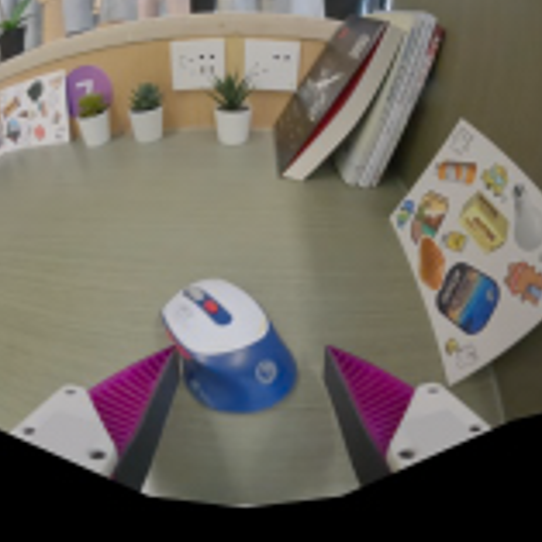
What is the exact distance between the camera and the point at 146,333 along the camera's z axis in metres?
0.219

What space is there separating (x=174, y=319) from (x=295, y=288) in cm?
11.1

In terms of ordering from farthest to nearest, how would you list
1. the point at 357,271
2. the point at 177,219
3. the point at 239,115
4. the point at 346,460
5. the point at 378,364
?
the point at 239,115 → the point at 177,219 → the point at 357,271 → the point at 378,364 → the point at 346,460

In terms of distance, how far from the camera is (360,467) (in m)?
0.083

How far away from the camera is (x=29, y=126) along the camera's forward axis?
0.410 metres

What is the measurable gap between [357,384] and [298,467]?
0.091 m

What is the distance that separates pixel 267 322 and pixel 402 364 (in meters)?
0.116

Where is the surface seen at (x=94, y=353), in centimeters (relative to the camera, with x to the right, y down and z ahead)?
(-13.3, 6.9, 19.9)

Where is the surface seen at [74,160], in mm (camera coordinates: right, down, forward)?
(-322, -174, 394)

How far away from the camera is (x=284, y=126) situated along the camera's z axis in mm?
426

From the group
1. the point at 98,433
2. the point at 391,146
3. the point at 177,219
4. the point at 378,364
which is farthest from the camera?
the point at 391,146

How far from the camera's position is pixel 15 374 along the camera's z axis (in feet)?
0.551

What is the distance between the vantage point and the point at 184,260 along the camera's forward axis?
0.272 meters

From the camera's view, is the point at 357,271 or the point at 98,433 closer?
the point at 98,433

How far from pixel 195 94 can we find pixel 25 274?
0.382m

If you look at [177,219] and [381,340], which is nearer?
[381,340]

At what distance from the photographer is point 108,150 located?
1.378ft

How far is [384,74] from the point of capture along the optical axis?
0.269 m

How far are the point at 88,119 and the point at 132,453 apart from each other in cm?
50.8

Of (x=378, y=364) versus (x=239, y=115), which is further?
(x=239, y=115)

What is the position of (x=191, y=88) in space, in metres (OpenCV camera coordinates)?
(-0.126, -0.297, 0.416)

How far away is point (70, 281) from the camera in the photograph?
0.791 ft

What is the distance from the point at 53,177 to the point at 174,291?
315mm
